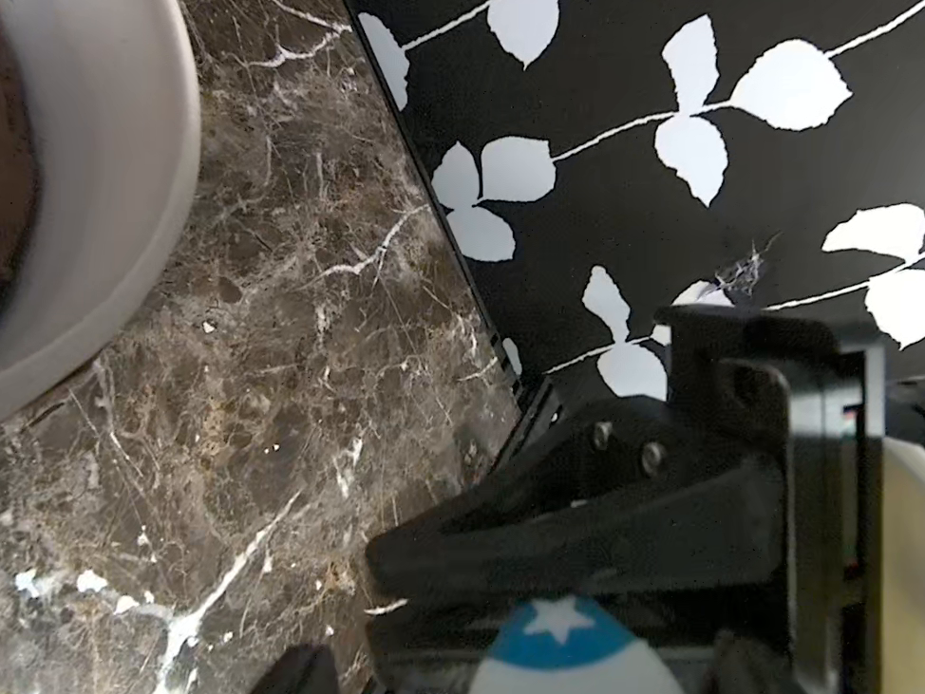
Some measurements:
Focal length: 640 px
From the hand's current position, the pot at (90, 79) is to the left.
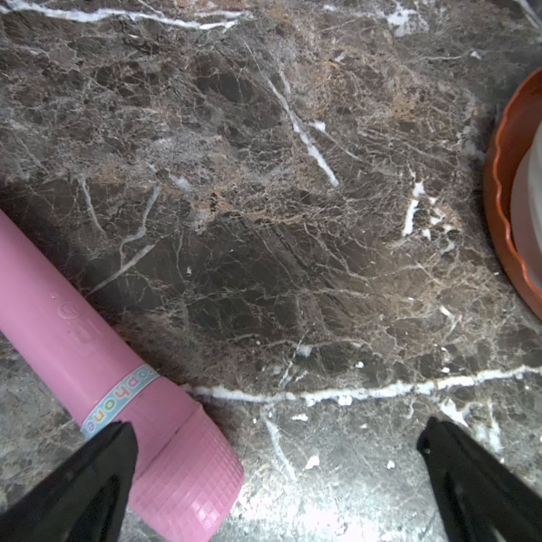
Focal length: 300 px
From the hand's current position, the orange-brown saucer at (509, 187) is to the right.
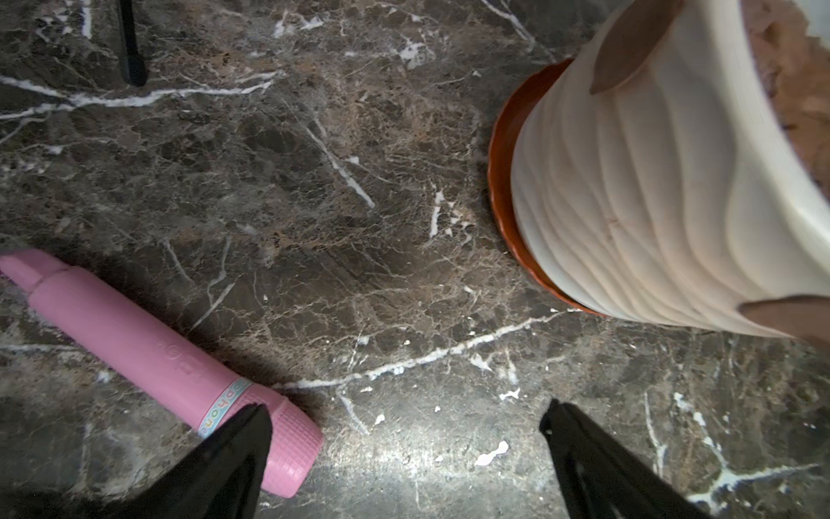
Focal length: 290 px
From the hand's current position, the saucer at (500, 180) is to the right.
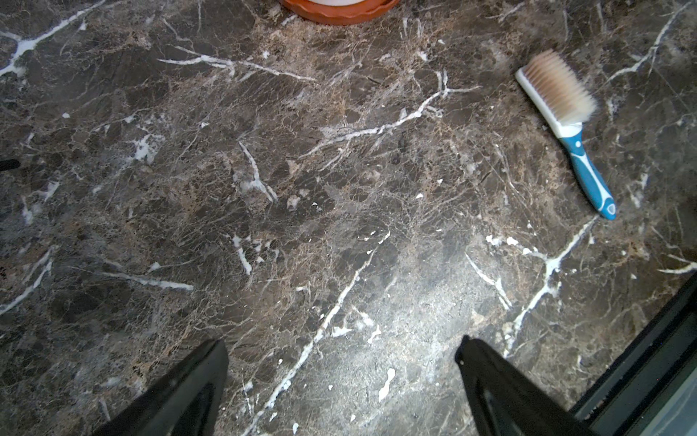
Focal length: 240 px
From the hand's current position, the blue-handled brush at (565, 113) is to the right.
